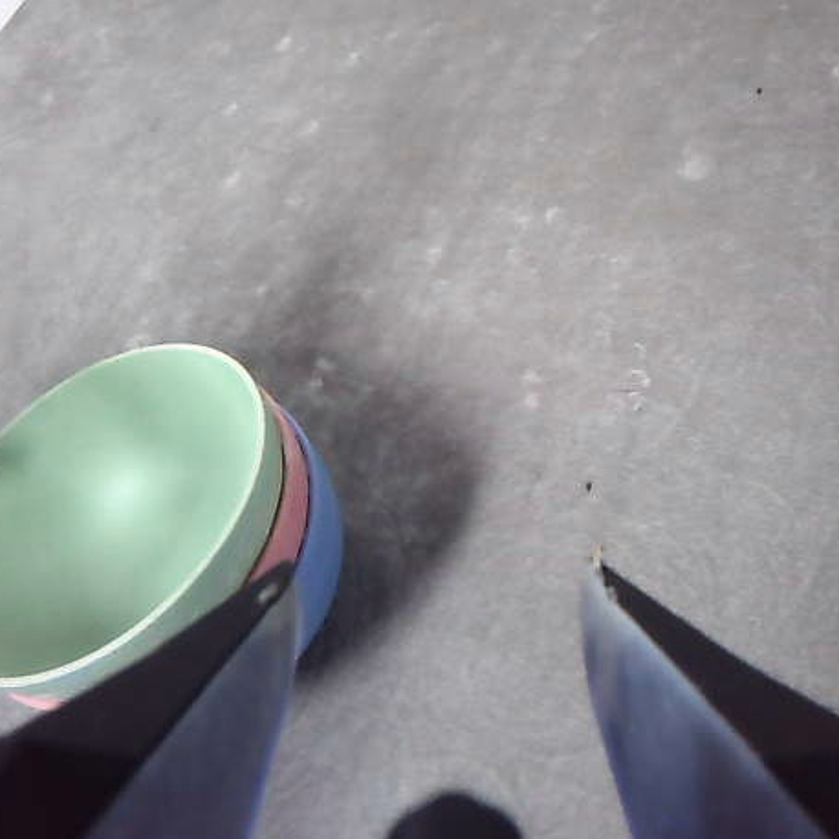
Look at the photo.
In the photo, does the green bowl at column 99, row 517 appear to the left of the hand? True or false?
true
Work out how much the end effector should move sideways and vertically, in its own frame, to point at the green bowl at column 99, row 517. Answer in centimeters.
left by 15.5 cm, then down by 10.4 cm
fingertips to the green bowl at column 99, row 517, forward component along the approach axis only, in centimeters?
22.1 cm
